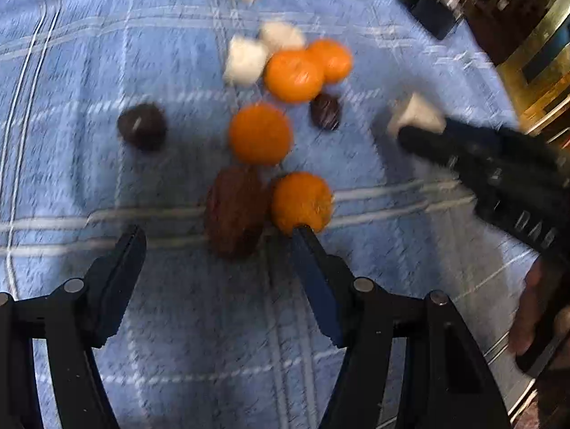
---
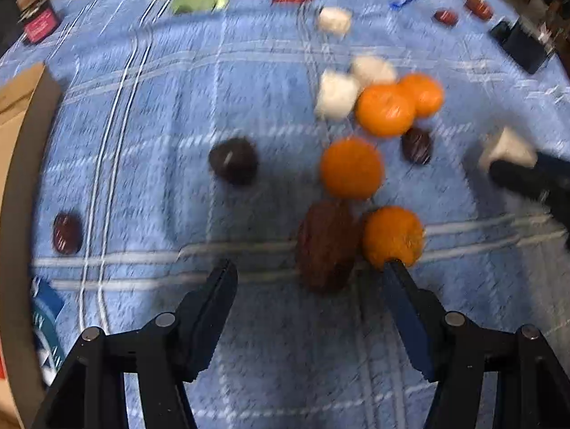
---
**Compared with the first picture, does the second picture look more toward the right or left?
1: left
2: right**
1

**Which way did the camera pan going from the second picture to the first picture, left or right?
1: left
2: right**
2

